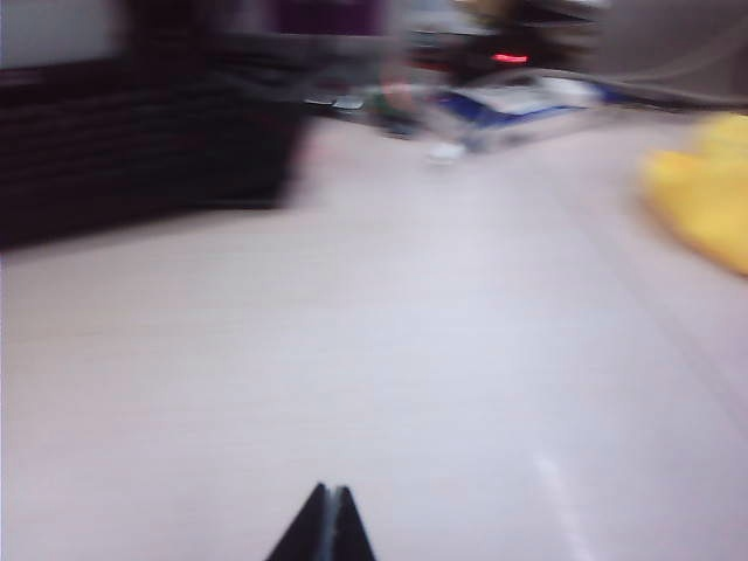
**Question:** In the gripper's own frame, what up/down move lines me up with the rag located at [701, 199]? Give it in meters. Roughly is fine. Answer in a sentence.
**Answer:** You'd move 0.05 meters down.

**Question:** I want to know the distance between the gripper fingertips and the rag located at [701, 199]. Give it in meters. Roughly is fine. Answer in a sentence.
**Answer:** I'd put it at 0.38 meters.

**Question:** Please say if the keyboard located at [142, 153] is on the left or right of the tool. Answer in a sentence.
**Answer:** That's left.

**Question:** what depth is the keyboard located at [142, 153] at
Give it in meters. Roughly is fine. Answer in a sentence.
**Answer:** That's 0.38 meters.

